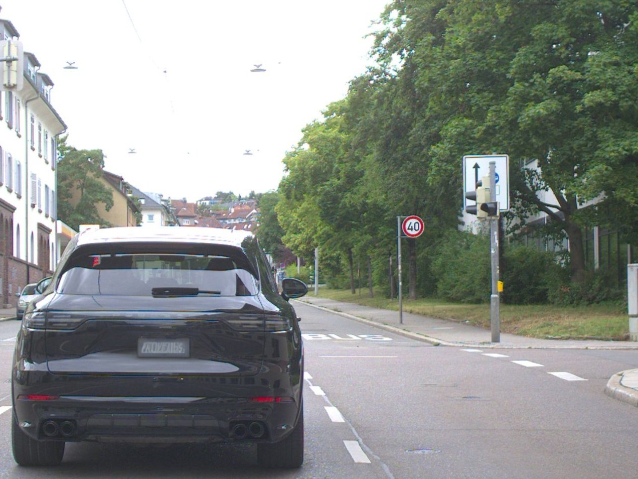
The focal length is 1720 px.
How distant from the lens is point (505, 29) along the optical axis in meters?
40.7

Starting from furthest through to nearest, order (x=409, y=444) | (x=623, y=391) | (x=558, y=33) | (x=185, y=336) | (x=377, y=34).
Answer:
(x=377, y=34) > (x=558, y=33) > (x=623, y=391) > (x=409, y=444) > (x=185, y=336)

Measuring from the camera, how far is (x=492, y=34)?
4059 cm

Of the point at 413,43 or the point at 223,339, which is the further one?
the point at 413,43

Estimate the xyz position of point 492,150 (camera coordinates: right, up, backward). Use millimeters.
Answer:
(4032, 2046, -40037)

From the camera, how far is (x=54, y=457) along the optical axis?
1122 cm

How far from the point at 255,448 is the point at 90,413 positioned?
1131mm

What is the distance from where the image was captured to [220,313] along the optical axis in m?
10.7

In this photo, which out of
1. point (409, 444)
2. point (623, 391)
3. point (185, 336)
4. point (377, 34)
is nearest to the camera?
point (185, 336)

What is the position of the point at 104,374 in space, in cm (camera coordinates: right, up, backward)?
(-135, -84, -1074)

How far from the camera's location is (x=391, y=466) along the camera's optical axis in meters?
12.3

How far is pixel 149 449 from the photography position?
1088 cm

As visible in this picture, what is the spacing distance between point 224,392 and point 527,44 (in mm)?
30644

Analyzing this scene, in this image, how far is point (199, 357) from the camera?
1077 centimetres

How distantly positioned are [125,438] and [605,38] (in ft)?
109

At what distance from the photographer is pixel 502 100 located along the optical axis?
40176mm

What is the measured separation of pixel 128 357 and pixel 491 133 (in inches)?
1179

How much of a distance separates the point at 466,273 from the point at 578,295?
19.6 metres

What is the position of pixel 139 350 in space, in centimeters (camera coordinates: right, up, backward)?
(-112, -69, -1073)

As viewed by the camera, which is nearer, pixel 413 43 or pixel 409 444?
pixel 409 444

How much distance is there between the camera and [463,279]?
223 feet

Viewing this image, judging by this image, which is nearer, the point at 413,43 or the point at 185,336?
the point at 185,336

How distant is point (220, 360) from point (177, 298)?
475 mm
